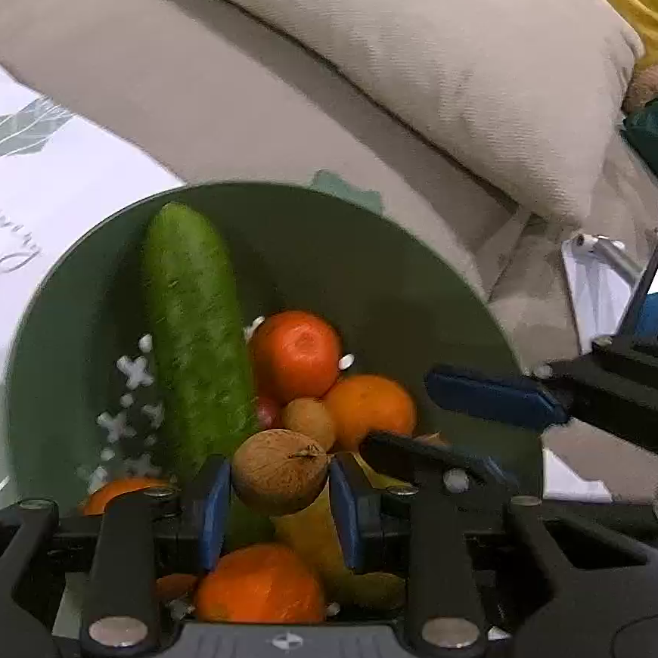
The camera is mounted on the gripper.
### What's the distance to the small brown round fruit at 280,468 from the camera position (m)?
Its depth is about 0.143 metres.

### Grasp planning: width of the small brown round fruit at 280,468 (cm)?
I'd estimate 2.5 centimetres.

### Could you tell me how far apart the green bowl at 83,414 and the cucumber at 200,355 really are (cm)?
Roughly 6.0 centimetres.

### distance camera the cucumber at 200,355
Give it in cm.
19.6 centimetres, roughly.

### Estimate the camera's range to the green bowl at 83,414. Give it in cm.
Maybe 21.5 centimetres.

